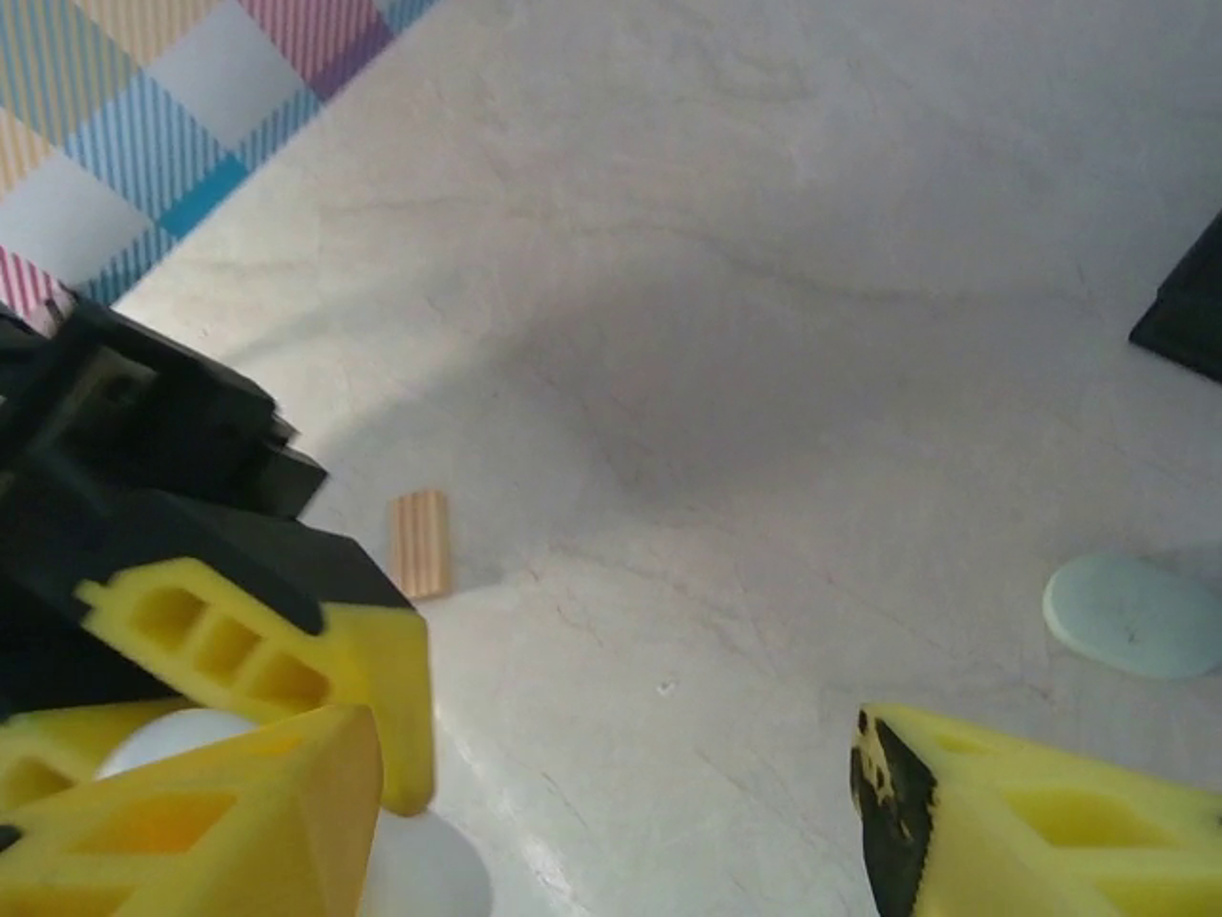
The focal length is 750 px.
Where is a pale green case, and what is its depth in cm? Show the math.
Pixel: (1137, 616)
Endpoints: (1117, 667), (1156, 563)
Apparent span = √((1156 − 1117)² + (667 − 563)²) = 111 px
True span ≈ 4.3 cm
Depth = focal length × true span ÷ apparent span = 750 × 4.3 ÷ 111 = 29.1 cm
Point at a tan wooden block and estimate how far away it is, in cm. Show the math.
Pixel: (421, 541)
Endpoints: (421, 490), (421, 600)
Apparent span = 600 − 490 = 110 px
True span ≈ 6.2 cm
Depth = focal length × true span ÷ apparent span = 750 × 6.2 ÷ 110 = 42.3 cm
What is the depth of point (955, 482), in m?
0.347
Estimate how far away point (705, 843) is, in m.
0.326
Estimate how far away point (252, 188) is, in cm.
58.5
